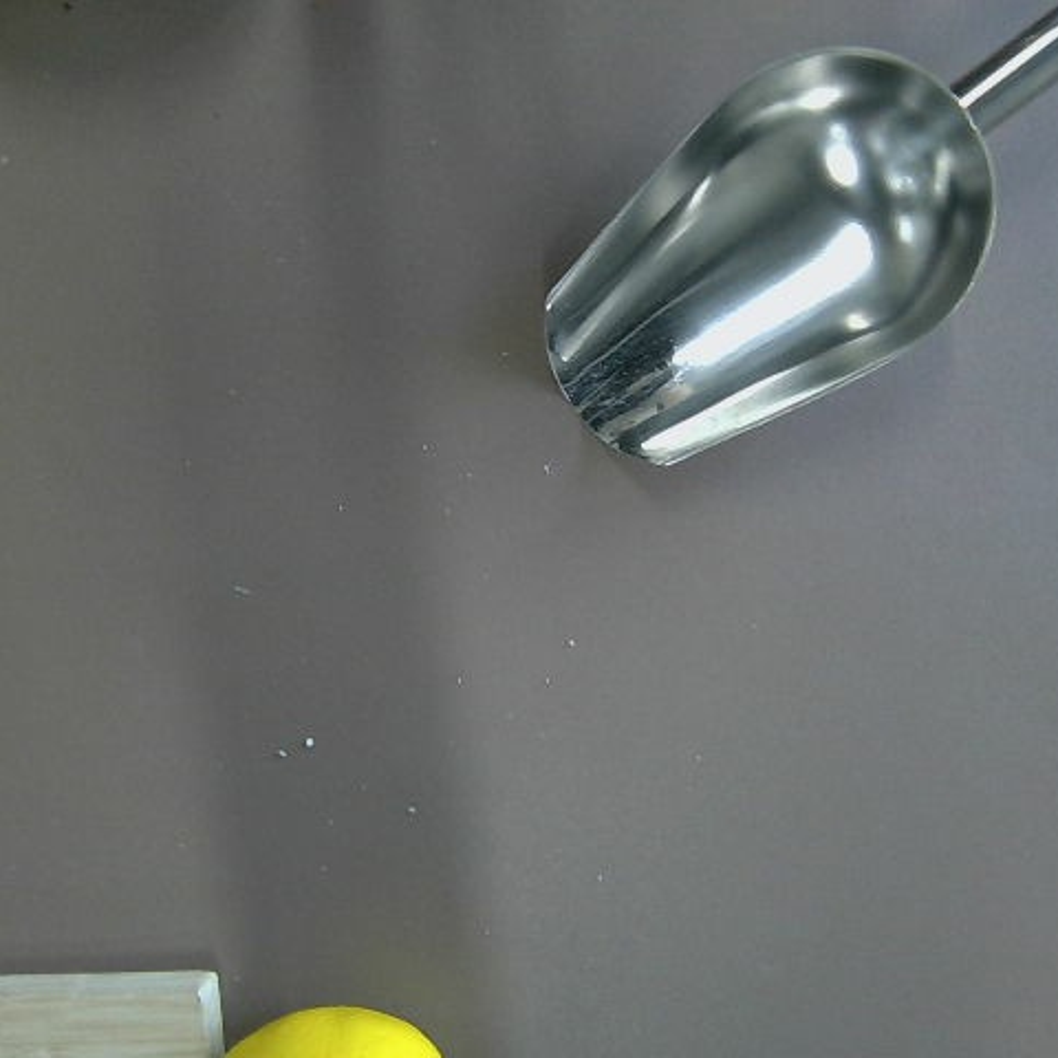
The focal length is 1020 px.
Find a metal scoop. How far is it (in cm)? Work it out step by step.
Pixel: (781, 254)
Endpoints: (746, 87), (959, 300)
Apparent span = sqrt((959 - 746)^2 + (300 - 87)^2) = 301 px
True span: about 9.8 cm
Distance from the camera = focal length * true span / apparent span = 1020 * 9.8 / 301 = 33.2 cm
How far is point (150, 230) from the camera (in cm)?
36.4
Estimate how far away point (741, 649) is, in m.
0.367
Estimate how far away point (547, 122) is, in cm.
35.7
